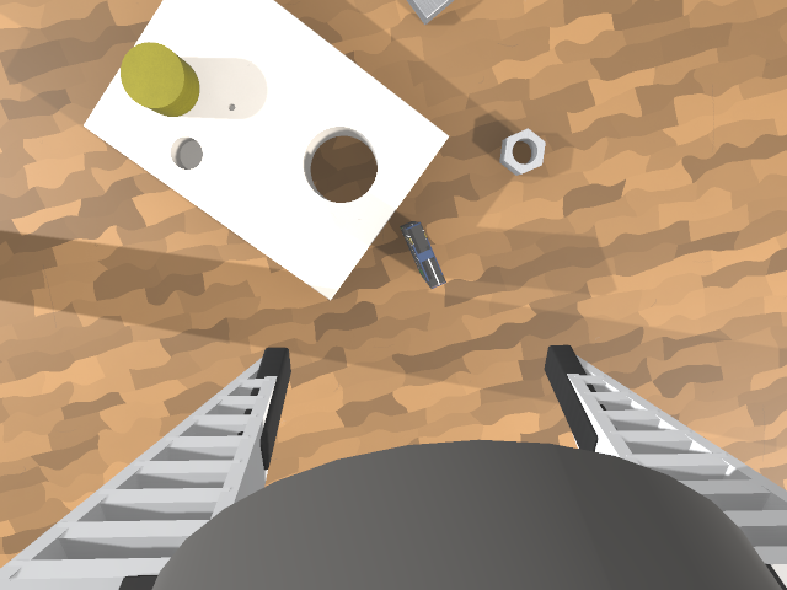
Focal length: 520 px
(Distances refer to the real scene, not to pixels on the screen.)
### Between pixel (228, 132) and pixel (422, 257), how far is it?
5.5 inches

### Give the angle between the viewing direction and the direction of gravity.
9°

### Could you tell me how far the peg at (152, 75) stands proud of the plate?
1.0 inches

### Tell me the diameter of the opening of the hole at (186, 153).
0.8 inches

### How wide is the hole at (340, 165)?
1.8 inches

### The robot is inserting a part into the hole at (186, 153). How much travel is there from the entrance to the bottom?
0.6 inches

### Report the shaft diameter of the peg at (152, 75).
1.4 inches

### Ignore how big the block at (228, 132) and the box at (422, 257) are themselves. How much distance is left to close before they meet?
0.4 inches

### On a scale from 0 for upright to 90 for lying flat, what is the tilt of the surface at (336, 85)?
90°

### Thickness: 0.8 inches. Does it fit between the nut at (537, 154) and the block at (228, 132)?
yes

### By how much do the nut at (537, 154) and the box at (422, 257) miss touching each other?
2.8 inches

